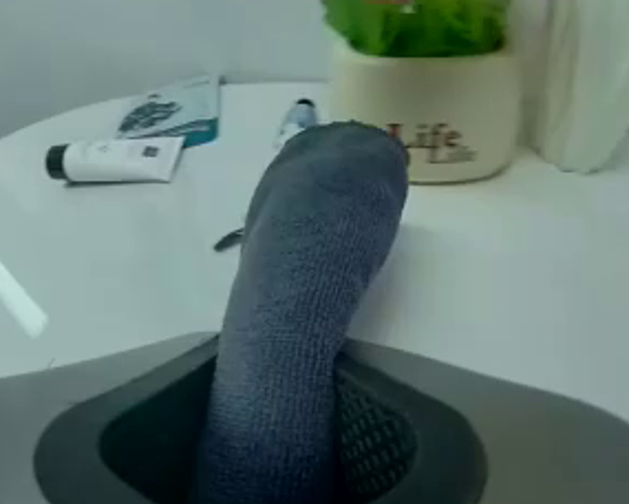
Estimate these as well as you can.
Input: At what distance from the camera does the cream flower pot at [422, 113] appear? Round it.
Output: Roughly 17 centimetres.
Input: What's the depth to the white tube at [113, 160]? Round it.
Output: Around 23 centimetres.
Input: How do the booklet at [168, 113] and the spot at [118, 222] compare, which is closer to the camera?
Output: The spot at [118, 222] is nearer.
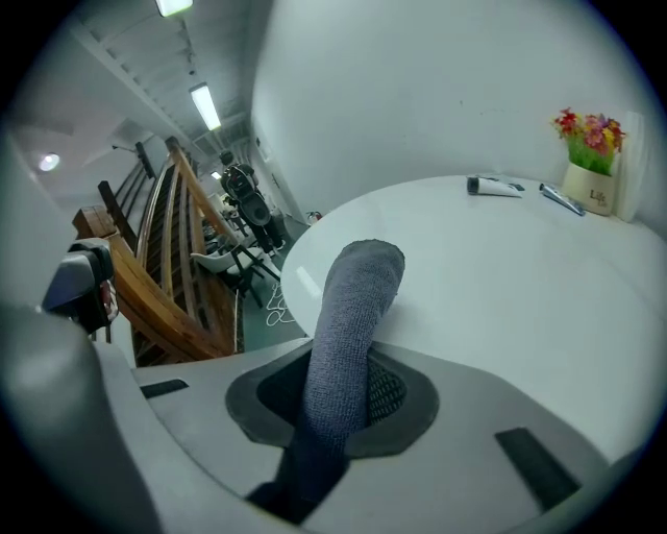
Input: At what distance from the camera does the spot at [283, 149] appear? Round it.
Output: Roughly 161 centimetres.
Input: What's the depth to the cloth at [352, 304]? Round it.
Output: Around 9 centimetres.
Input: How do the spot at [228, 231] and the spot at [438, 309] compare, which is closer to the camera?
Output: The spot at [438, 309] is nearer.
